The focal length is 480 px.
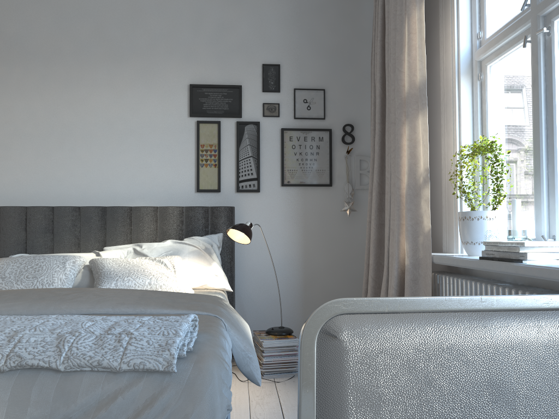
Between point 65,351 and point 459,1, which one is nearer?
point 65,351

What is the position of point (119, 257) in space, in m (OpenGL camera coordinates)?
(-0.98, -0.24, -2.97)

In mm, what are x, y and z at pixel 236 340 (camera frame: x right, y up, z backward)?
(-177, -500, -1977)

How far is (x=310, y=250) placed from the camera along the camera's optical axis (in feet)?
11.3

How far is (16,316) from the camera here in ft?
4.84

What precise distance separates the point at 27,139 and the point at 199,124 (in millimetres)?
1169

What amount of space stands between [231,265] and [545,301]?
284 centimetres

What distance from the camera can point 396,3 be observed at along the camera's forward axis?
9.21ft

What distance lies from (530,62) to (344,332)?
7.00 ft

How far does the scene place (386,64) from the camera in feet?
9.77

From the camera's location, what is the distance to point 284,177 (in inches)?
136

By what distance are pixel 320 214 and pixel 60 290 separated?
6.16 feet

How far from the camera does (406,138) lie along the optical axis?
2576 mm

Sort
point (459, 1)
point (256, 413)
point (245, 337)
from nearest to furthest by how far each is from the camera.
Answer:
point (245, 337) < point (256, 413) < point (459, 1)

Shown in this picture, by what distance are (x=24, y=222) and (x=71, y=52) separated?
1213 millimetres

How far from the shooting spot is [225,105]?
3427 mm

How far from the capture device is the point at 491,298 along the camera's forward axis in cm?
47

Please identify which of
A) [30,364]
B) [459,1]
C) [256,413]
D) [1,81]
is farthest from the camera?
[1,81]

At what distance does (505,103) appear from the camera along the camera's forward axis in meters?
2.33

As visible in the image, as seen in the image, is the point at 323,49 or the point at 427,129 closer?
the point at 427,129

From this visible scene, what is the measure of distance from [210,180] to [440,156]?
5.06ft

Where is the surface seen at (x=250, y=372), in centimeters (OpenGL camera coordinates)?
(-12, -63, -199)

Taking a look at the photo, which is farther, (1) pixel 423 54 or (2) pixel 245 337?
(1) pixel 423 54
